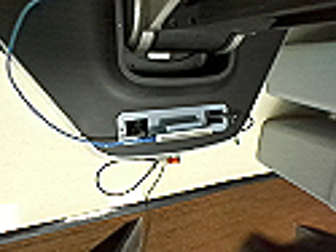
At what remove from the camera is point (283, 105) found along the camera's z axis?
41.66 inches

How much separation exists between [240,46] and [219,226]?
83.7cm

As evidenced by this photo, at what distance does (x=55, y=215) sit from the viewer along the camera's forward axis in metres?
0.798

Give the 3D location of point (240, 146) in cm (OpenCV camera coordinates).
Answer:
(31.4, 8.7, 104.5)

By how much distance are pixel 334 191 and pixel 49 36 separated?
0.909 metres

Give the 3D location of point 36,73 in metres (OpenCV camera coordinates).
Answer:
(-0.190, -0.076, 0.357)

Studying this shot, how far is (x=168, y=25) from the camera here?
302 mm

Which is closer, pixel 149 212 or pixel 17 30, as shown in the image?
pixel 17 30

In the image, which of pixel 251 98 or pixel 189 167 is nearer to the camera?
pixel 251 98

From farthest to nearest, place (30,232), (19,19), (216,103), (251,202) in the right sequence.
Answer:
(251,202) → (30,232) → (216,103) → (19,19)

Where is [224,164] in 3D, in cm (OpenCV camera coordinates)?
(24.1, 16.6, 103.3)

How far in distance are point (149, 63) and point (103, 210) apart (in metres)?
0.612

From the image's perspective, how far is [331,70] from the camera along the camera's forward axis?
756mm

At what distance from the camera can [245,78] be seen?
0.518 metres

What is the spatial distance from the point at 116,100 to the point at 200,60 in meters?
0.203

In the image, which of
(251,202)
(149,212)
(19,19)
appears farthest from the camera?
(251,202)

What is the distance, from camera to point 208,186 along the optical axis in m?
1.033

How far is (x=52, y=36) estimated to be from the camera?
1.167 feet

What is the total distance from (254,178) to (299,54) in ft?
1.876

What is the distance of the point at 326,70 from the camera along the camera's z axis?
2.525ft

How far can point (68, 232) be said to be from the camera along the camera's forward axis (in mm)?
797

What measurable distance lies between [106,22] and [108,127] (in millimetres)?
165
